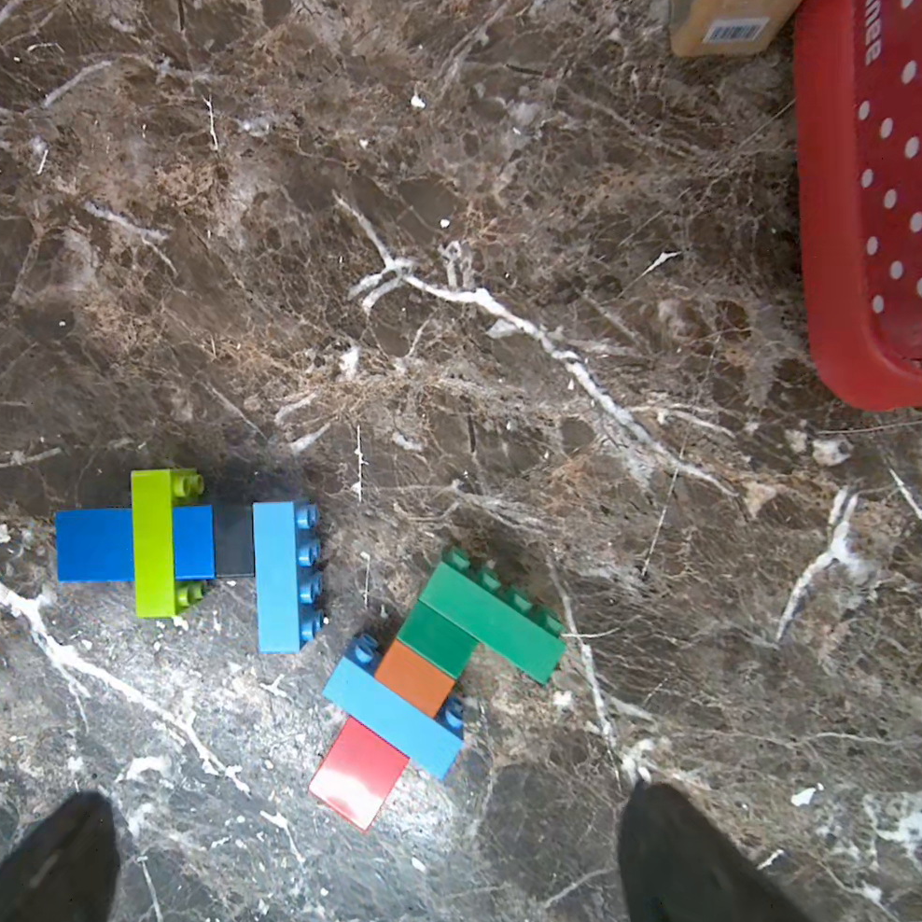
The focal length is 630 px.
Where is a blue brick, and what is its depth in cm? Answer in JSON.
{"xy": [90, 531], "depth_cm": 29.6}
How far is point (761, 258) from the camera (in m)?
0.288
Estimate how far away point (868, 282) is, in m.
0.243
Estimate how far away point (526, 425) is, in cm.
30.2
